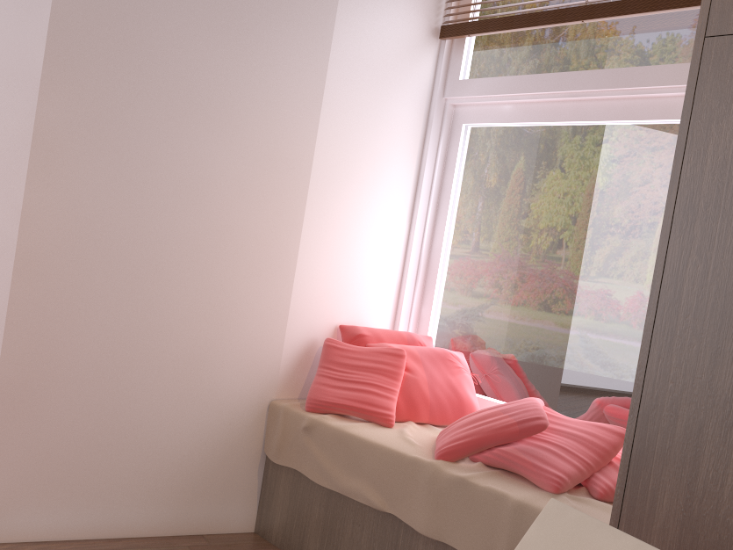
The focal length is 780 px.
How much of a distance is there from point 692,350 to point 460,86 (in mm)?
1787

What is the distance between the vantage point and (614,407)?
2794 millimetres

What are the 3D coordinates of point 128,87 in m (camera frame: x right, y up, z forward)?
(-0.80, 0.63, 2.60)

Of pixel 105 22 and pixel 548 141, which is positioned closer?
pixel 105 22

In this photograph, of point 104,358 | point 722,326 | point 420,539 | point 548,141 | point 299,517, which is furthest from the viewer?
point 548,141

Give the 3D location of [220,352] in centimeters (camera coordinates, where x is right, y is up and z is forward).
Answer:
(-54, -29, 287)

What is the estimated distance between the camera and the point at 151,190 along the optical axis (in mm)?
2679

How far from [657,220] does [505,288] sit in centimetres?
66

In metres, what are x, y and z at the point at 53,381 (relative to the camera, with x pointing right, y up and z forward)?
(-1.05, -0.36, 2.57)

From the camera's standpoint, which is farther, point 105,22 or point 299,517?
point 299,517

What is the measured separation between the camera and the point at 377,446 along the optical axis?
258 cm

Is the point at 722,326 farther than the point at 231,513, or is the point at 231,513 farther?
the point at 231,513

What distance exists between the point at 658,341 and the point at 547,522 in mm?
786

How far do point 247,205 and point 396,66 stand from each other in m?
0.90

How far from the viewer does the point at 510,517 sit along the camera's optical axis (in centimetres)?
218

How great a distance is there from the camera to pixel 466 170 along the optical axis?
11.1 ft

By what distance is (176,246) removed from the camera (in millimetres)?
2744

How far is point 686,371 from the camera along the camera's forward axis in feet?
6.26

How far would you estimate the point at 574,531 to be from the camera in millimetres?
1306

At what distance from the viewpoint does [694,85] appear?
197 cm

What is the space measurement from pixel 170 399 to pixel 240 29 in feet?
4.44

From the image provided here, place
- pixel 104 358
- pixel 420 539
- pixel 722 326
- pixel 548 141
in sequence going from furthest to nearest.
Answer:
1. pixel 548 141
2. pixel 104 358
3. pixel 420 539
4. pixel 722 326

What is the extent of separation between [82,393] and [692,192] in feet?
6.53
